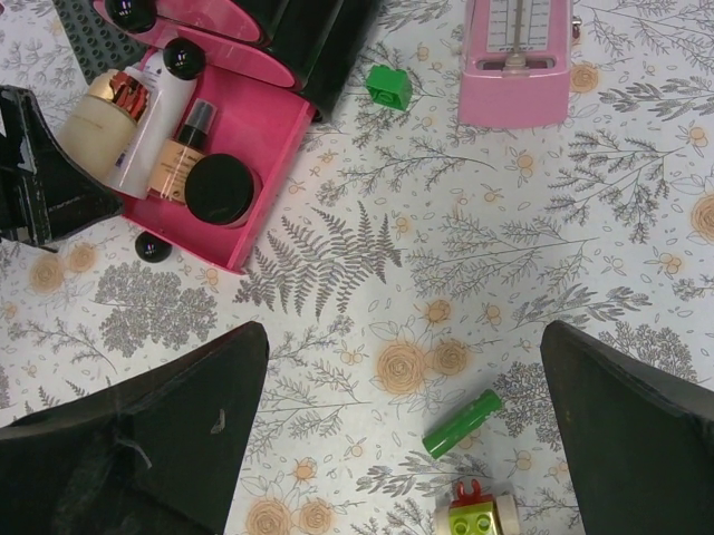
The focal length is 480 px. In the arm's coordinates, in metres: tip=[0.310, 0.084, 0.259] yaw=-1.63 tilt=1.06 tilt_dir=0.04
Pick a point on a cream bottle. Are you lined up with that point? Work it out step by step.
Cream bottle: pixel (97, 130)
Going straight down, the gripper lands at: (460, 347)
Gap right in the picture ≈ -0.268 m
Gap up in the picture ≈ 0.164 m
Picture right, in the arm's axes = (cos(yaw), sin(yaw)) = (cos(-1.63), sin(-1.63)) = (-0.059, -0.998)
Picture up, in the arm's axes = (-sin(yaw), cos(yaw)) = (0.998, -0.059)
Move = gap right × picture right + gap up × picture up = -0.268 × (-0.059, -0.998) + 0.164 × (0.998, -0.059) = (0.179, 0.258) m
Target = tip + move = (0.310, 0.084) + (0.179, 0.258) = (0.489, 0.342) m
Distance to move = √(0.179² + 0.258²) = 0.314 m
Lined up (within 0.02 m)? 0.314 ≥ 0.02, so no
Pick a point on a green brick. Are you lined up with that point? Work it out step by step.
Green brick: pixel (386, 83)
Going straight down, the gripper lands at: (460, 347)
Gap right in the picture ≈ -0.055 m
Gap up in the picture ≈ 0.222 m
Picture right, in the arm's axes = (cos(yaw), sin(yaw)) = (cos(-1.63), sin(-1.63)) = (-0.059, -0.998)
Picture up, in the arm's axes = (-sin(yaw), cos(yaw)) = (0.998, -0.059)
Move = gap right × picture right + gap up × picture up = -0.055 × (-0.059, -0.998) + 0.222 × (0.998, -0.059) = (0.225, 0.042) m
Target = tip + move = (0.310, 0.084) + (0.225, 0.042) = (0.535, 0.126) m
Distance to move = √(0.225² + 0.042²) = 0.229 m
Lined up (within 0.02 m)? 0.229 ≥ 0.02, so no
